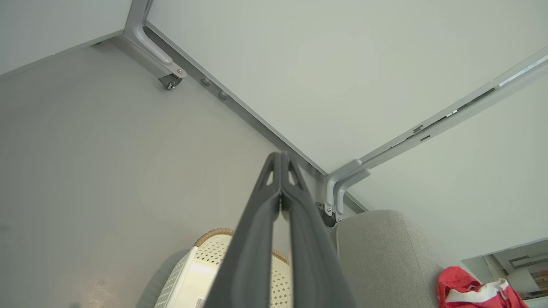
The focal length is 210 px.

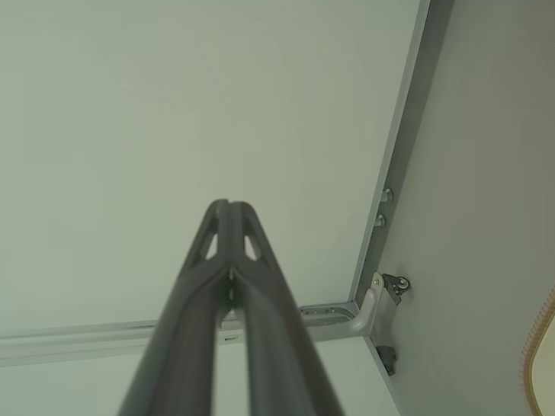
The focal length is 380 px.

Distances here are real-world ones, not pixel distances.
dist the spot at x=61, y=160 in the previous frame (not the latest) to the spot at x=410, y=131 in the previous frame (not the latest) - 40 in.
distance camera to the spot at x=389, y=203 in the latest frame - 42 in.
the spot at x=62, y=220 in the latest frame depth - 32 in.
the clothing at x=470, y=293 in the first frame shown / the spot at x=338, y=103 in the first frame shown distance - 24 in.
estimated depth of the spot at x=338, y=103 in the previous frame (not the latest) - 30 in.
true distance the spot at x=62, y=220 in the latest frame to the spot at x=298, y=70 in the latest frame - 25 in.
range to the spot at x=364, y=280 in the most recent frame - 46 in.
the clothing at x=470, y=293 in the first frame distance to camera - 16 in.
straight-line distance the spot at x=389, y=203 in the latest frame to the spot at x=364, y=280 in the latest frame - 10 in.
